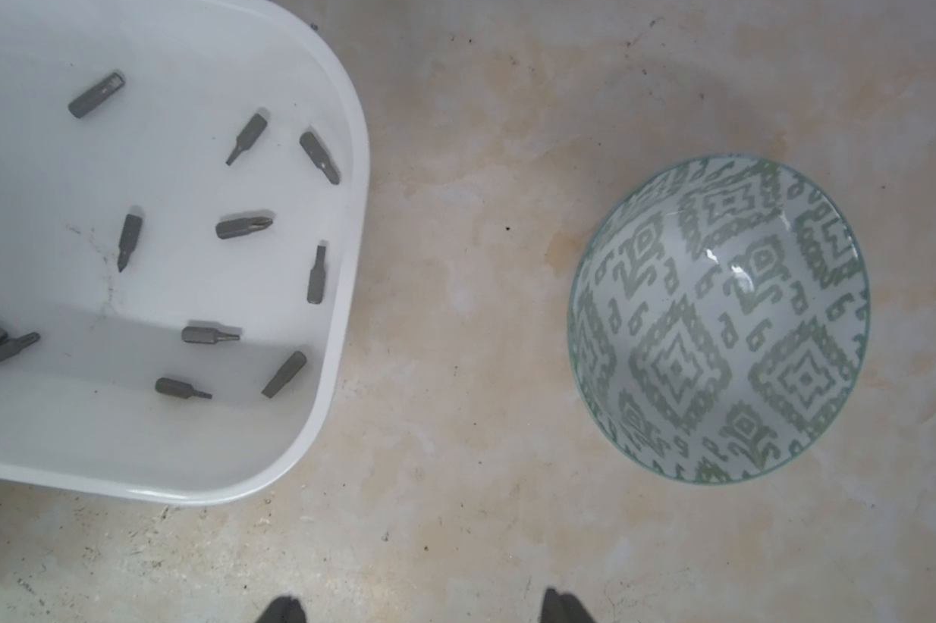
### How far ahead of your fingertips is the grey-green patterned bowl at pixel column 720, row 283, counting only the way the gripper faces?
About 6.2 inches.

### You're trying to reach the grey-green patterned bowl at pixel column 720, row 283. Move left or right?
Right.

